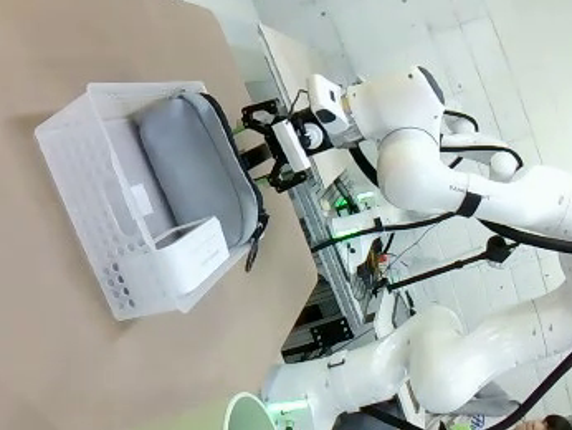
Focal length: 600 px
Can you tell how far the spot at (285, 70) is from the camera?
roughly 213.8 centimetres
From the camera, how far is the spot at (146, 7)?
roughly 86.5 centimetres
the depth at the spot at (306, 57)?
roughly 259.7 centimetres
Estimate how far the spot at (306, 57) lies from the spot at (285, 70) in the physical scene.
roughly 50.0 centimetres
